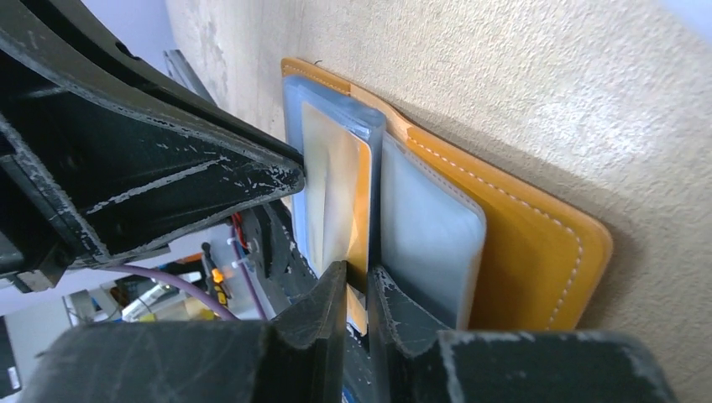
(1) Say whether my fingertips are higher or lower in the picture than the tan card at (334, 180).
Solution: lower
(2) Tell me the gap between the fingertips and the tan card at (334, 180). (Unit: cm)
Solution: 3.9
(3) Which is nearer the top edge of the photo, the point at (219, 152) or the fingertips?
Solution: the point at (219, 152)
